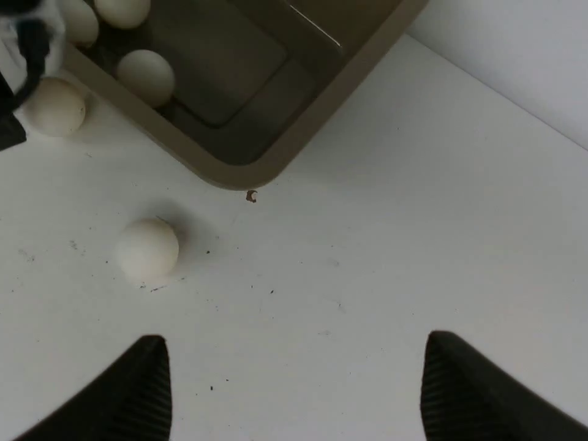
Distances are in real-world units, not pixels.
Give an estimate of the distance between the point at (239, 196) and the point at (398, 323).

0.149 metres

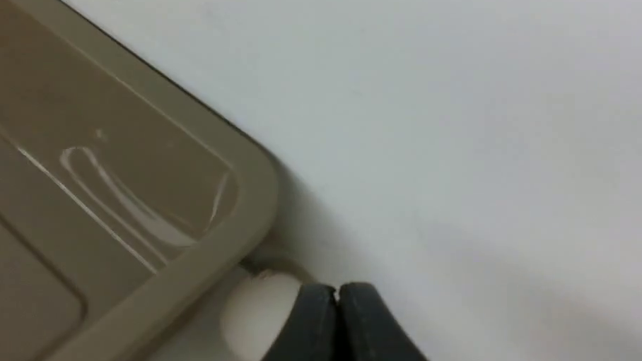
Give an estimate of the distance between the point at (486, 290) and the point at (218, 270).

0.090 metres

